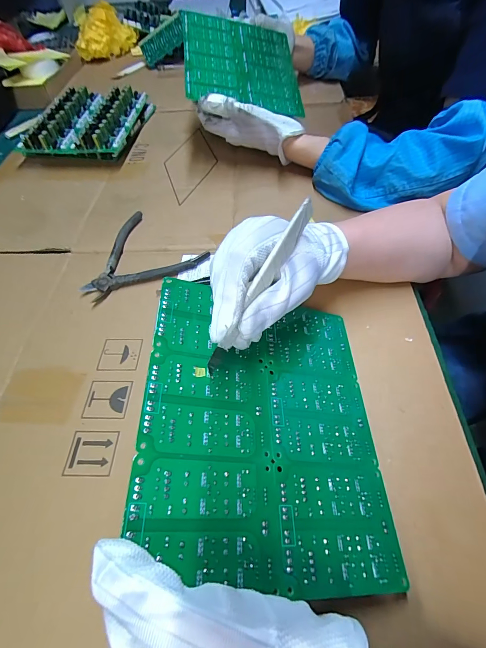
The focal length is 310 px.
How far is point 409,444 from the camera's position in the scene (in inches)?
9.83

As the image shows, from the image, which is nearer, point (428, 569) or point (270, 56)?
point (428, 569)

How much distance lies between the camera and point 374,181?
16.41 inches

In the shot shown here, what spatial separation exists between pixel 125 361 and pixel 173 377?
11.5 centimetres

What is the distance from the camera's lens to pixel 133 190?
0.473m

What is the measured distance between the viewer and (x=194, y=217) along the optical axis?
0.428 m

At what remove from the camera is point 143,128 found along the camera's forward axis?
578mm

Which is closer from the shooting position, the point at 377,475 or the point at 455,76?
the point at 377,475

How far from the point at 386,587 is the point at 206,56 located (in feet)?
2.075

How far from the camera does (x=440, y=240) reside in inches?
12.63

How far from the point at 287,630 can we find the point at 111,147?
0.587 meters

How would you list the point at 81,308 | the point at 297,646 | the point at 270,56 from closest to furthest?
the point at 297,646, the point at 81,308, the point at 270,56

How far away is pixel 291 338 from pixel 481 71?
0.405 meters

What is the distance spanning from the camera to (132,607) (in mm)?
135

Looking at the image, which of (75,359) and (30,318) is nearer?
(75,359)

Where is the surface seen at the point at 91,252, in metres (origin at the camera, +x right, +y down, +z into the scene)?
(-0.195, -0.092, 0.406)

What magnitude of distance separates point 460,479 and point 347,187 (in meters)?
0.337

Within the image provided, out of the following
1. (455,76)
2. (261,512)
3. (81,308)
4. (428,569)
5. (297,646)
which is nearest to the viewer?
(297,646)

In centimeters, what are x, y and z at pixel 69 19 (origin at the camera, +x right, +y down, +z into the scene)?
(-55.2, -96.8, 100.2)

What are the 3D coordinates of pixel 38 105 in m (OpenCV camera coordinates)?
(-0.434, -0.463, 0.668)

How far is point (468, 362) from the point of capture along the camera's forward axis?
0.382m

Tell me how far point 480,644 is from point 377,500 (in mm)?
88

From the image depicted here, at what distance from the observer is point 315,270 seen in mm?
237
